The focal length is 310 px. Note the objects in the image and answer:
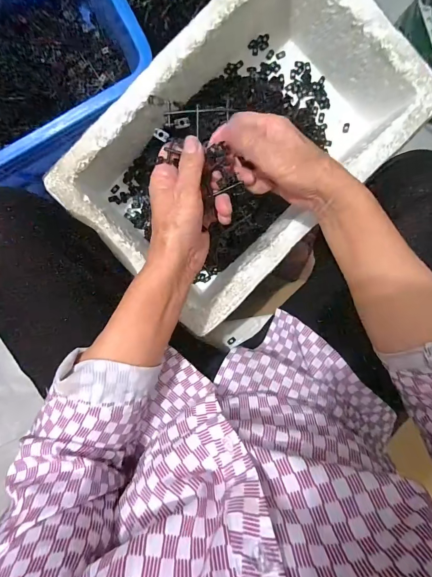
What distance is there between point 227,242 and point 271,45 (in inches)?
12.00

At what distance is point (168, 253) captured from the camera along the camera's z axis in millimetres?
270

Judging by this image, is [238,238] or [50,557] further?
[238,238]

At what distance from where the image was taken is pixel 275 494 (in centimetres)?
23.5

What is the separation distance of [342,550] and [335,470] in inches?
1.70

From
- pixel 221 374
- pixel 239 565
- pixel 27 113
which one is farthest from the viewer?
pixel 27 113

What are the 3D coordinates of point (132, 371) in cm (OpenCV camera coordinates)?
(-7.8, 7.4, 29.1)

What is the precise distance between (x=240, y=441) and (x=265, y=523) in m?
0.06

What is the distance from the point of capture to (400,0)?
2.170 ft

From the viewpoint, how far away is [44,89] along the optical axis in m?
0.57

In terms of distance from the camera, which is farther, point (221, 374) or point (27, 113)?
point (27, 113)

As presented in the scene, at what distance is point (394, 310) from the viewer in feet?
0.97

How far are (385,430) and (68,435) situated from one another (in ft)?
1.17

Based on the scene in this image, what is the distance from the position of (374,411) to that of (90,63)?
2.410 ft

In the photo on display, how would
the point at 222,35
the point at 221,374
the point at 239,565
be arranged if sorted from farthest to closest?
the point at 222,35 → the point at 221,374 → the point at 239,565

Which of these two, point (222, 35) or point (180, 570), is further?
point (222, 35)

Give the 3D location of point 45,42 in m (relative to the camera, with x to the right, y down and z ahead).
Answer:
(-0.315, -0.455, 0.538)

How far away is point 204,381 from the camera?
0.36 m

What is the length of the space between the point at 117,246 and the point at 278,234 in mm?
201

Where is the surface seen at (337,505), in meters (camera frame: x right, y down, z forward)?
(0.080, 0.143, 0.222)

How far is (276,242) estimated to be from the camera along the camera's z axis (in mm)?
395

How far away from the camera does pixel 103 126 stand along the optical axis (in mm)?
351

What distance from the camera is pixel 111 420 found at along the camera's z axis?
0.951 feet
